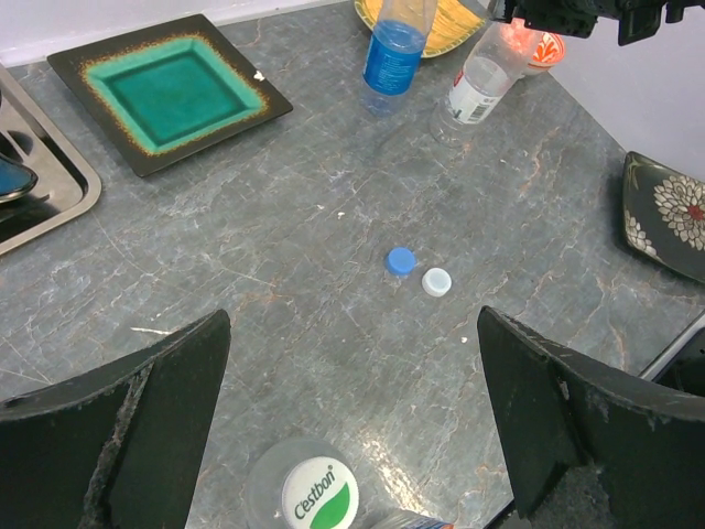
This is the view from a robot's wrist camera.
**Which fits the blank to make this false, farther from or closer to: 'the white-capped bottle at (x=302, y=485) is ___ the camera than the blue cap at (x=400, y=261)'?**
Farther from.

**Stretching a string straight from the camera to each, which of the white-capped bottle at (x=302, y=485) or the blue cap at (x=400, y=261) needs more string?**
The blue cap.

